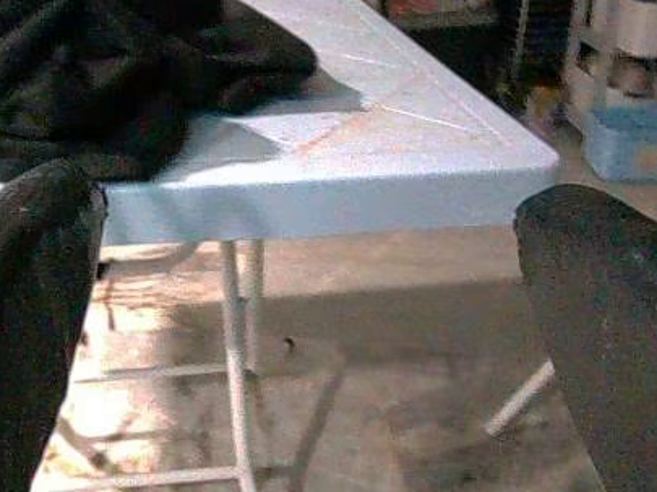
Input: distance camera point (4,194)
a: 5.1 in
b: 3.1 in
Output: b
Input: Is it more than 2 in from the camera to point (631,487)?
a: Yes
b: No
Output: a
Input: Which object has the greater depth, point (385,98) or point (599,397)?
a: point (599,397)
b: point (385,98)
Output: b
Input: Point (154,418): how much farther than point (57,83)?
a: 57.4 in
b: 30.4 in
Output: b
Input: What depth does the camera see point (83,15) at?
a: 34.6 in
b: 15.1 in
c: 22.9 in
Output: b
